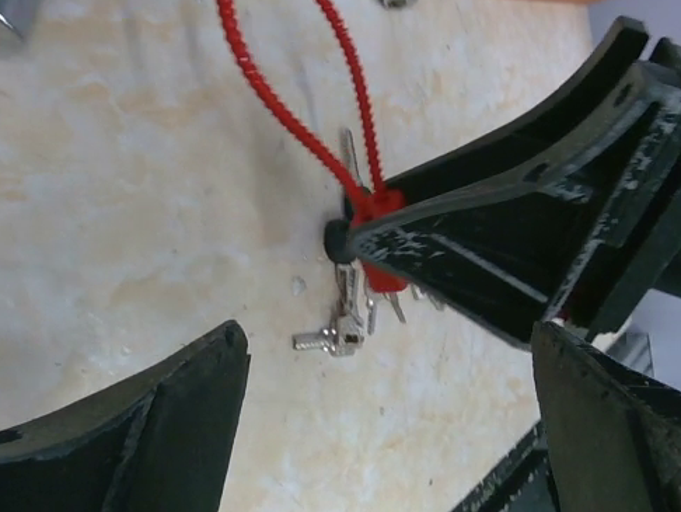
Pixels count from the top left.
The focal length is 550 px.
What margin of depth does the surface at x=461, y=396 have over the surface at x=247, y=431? about 13.0 cm
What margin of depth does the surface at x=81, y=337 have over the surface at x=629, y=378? about 9.1 cm
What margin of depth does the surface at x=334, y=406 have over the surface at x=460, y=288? about 6.7 cm
